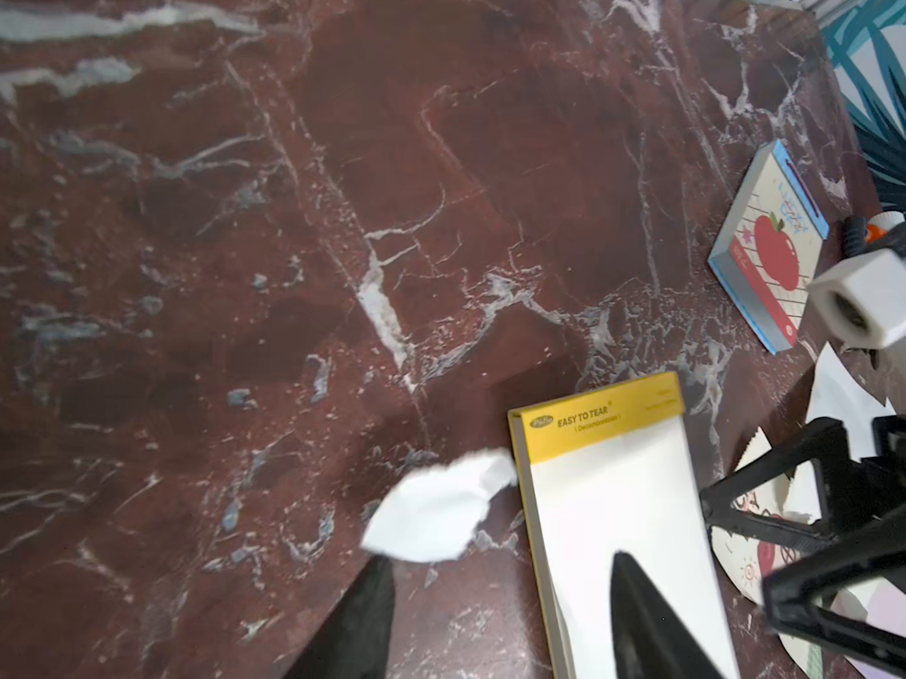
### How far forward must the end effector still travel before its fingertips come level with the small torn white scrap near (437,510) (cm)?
6.0

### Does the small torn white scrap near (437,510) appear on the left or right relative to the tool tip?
left

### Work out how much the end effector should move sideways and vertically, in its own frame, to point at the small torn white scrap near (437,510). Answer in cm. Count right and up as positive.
-2.4, -5.0

